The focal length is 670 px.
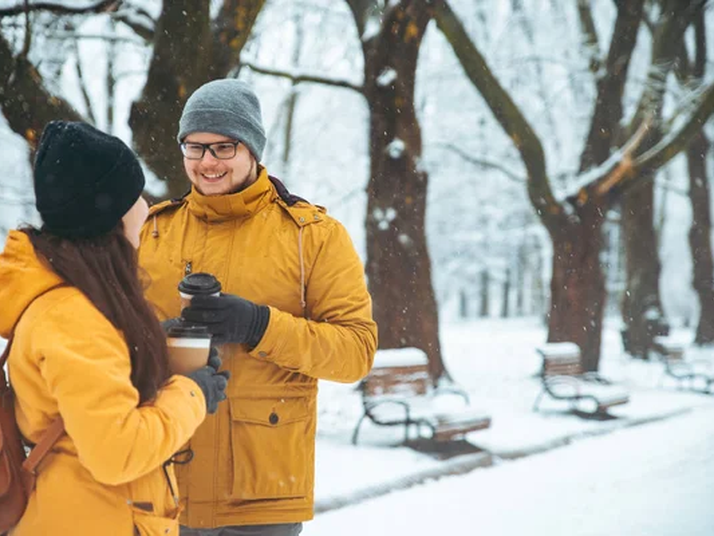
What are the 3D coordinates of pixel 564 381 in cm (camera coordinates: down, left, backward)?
(153, -281, -905)

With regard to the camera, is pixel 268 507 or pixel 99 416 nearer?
pixel 99 416

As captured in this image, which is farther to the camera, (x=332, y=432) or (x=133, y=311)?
(x=332, y=432)

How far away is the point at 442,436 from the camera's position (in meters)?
6.44

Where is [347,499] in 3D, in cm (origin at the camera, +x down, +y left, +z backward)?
(179, 7, -516)

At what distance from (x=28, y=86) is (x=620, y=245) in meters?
22.2

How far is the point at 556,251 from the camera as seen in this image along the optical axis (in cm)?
1064

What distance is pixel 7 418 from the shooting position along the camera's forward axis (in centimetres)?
152

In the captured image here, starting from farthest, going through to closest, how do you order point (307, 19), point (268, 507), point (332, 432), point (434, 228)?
1. point (434, 228)
2. point (307, 19)
3. point (332, 432)
4. point (268, 507)

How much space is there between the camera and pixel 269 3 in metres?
12.1

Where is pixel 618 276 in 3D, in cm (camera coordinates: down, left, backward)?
(45, -1363, -3486)

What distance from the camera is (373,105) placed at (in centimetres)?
858

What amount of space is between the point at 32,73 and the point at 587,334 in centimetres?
873

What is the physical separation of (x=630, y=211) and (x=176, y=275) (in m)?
15.0

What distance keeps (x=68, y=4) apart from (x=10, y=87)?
1475 millimetres

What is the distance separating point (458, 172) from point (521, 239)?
1262 cm

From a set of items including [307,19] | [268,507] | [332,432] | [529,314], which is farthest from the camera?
[529,314]

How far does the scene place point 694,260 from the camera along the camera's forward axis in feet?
57.5

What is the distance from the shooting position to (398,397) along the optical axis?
7.10 m

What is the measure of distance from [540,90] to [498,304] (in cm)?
3762

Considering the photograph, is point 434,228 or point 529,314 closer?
point 434,228

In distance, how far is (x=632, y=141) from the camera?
10.2 m

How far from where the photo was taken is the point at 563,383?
904 cm
